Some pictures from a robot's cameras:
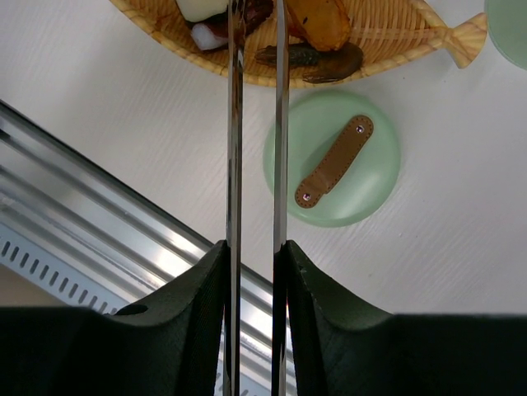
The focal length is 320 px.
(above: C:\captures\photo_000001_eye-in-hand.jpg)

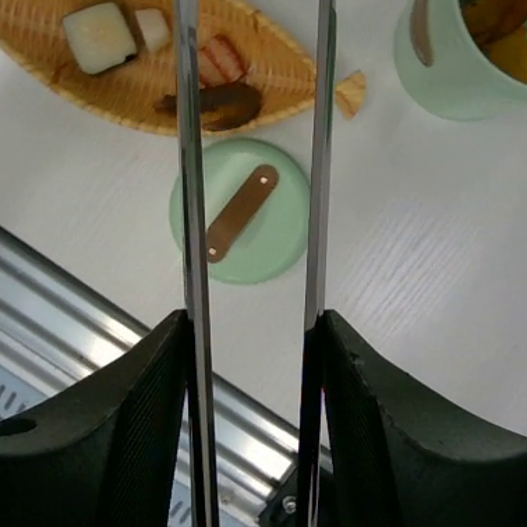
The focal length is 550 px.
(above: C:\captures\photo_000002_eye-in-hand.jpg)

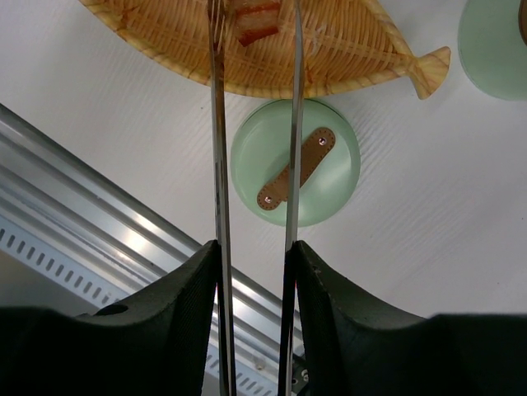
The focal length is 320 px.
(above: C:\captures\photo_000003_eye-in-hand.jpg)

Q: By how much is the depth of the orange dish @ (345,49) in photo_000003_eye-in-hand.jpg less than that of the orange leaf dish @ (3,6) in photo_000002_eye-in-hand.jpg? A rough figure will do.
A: 140 millimetres.
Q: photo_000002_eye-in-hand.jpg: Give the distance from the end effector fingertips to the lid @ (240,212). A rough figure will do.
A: Approx. 233 millimetres.
